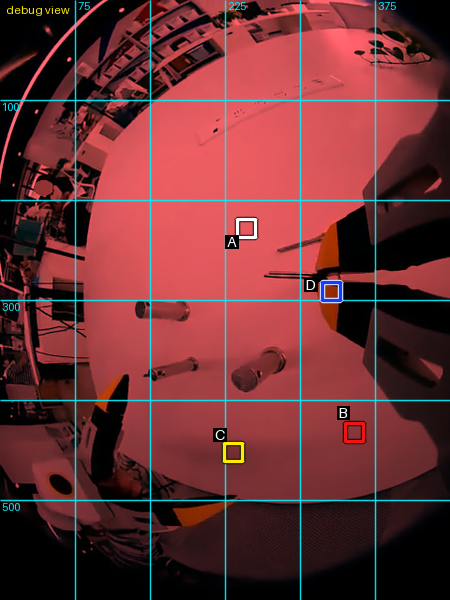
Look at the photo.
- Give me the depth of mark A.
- 21.5 centimetres or so.
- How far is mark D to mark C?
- Looks like 22.8 centimetres.
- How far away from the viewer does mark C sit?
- About 18.4 centimetres.
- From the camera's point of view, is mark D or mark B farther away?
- It would be mark B.
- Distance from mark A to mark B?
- About 25.1 centimetres, straight-line.
